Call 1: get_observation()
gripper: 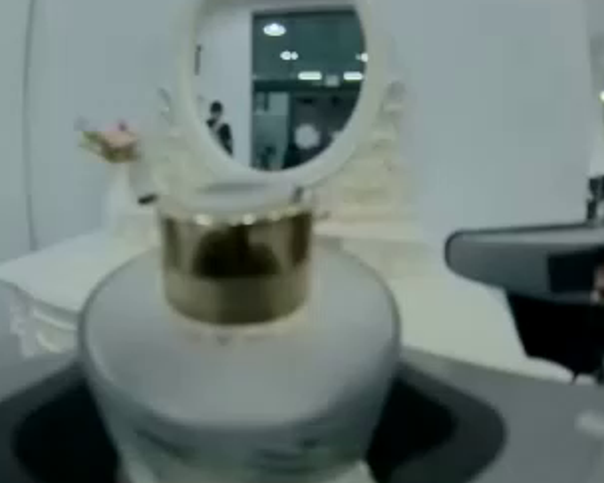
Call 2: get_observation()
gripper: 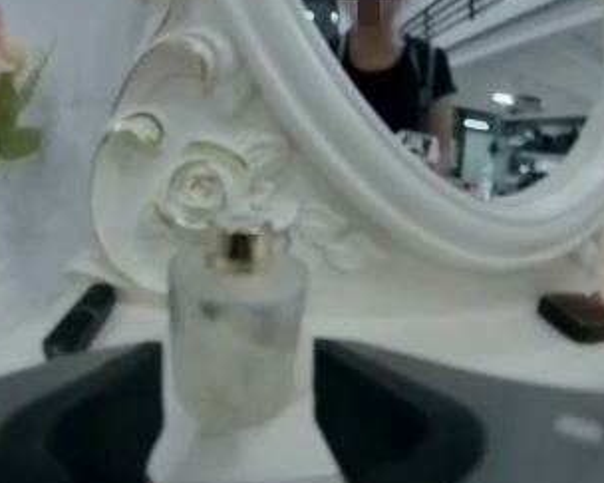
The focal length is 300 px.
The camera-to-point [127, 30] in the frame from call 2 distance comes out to 166 millimeters.
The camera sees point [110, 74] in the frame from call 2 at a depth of 174 millimeters.
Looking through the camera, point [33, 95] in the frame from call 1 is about 760 millimeters away.
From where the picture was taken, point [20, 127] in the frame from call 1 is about 778 millimeters away.
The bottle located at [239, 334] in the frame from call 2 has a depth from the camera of 114 millimeters.
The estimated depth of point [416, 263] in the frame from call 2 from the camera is 237 millimeters.
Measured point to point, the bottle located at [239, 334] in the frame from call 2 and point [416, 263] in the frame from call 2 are 167 millimeters apart.
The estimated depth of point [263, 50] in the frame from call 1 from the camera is 659 millimeters.
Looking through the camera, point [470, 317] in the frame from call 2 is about 259 millimeters away.
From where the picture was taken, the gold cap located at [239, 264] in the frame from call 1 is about 72 millimeters away.
